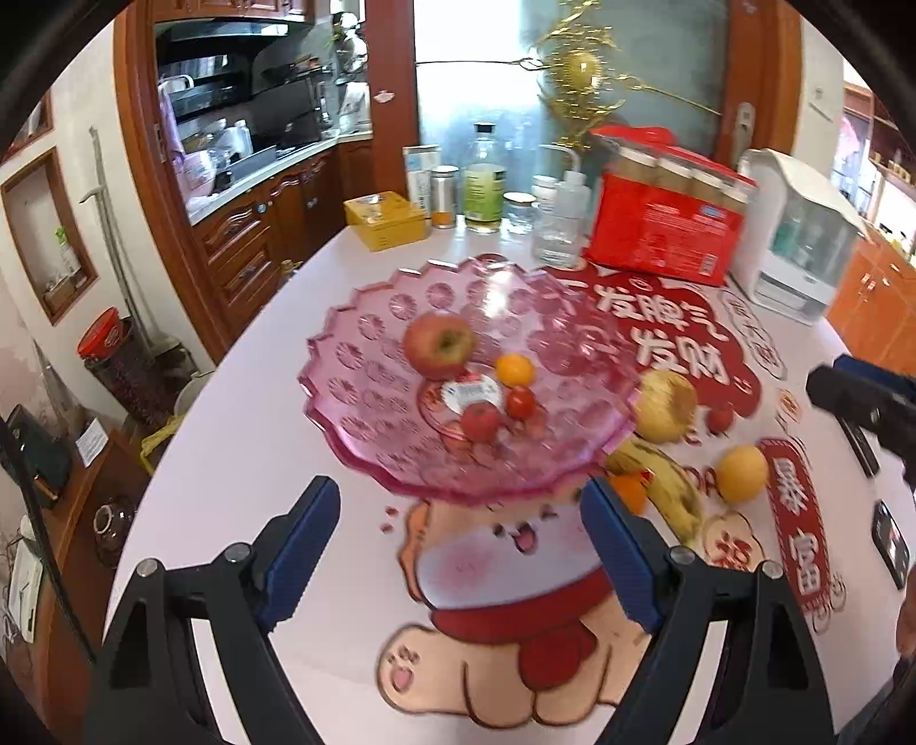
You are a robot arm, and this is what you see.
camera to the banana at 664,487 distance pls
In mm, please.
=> 230 mm
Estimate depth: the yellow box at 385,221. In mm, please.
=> 511 mm
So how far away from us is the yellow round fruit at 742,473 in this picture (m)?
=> 0.219 m
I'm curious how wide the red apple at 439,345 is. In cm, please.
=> 6.1 cm
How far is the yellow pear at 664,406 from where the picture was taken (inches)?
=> 10.0 in
